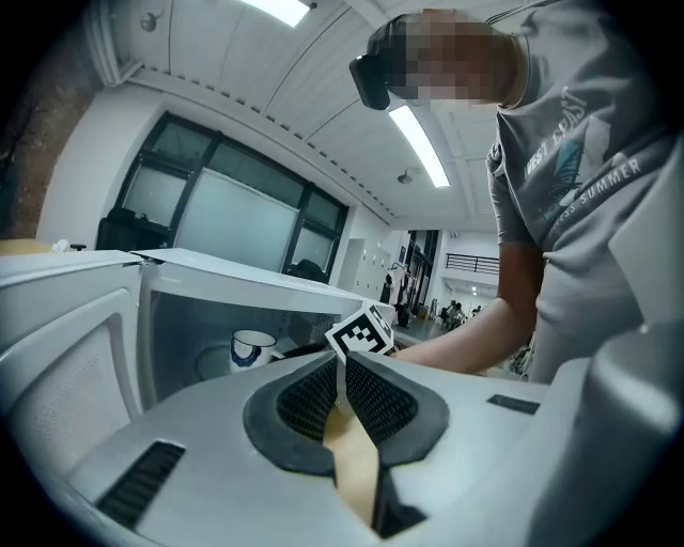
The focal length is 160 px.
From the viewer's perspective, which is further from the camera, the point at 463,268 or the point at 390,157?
the point at 463,268

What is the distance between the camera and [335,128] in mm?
1755

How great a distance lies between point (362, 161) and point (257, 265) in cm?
236.8

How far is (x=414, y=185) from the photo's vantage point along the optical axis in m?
2.49

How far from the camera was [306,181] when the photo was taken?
258.8cm

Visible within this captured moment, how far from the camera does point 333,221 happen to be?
3.08 meters

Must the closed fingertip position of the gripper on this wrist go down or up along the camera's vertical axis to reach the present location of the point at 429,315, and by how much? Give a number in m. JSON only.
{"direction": "down", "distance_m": 1.133}

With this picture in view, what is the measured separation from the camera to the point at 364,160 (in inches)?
90.65

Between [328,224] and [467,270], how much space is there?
164.28 inches

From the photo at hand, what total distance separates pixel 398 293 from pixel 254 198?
11.465ft

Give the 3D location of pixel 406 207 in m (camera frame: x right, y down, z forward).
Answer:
(1.369, -1.512, 3.349)

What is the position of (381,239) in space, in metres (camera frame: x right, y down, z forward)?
(0.657, -0.656, 2.894)

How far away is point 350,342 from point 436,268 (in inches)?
193.92

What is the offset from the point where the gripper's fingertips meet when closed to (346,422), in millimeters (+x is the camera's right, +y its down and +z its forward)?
(-4, 239, 152)

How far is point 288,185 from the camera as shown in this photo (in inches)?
95.28

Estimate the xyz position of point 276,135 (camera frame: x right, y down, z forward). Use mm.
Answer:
(-941, -1940, 1744)

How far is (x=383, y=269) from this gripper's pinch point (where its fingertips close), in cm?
306.5

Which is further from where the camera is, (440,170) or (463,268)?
(463,268)

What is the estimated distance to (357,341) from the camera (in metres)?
0.30

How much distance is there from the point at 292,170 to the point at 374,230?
1.96 meters

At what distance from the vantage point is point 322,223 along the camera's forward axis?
2886mm

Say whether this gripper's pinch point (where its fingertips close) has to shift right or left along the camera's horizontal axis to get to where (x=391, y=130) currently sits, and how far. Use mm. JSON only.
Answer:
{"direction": "right", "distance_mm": 557}

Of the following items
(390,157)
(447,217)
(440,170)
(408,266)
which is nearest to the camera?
(440,170)

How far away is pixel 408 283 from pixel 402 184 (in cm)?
235.4

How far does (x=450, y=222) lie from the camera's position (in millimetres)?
2818

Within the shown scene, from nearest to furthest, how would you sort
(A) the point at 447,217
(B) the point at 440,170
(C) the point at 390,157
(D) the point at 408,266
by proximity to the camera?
(B) the point at 440,170 < (C) the point at 390,157 < (A) the point at 447,217 < (D) the point at 408,266

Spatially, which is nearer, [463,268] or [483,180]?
[483,180]
